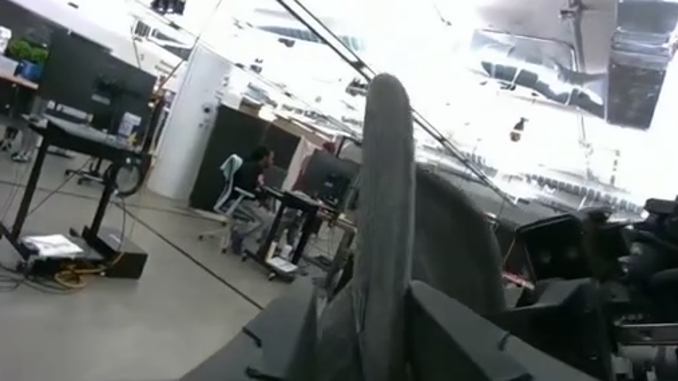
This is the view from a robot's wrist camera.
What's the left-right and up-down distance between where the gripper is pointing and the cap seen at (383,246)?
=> Right by 3 mm and up by 17 mm
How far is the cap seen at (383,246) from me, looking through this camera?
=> Around 96 mm
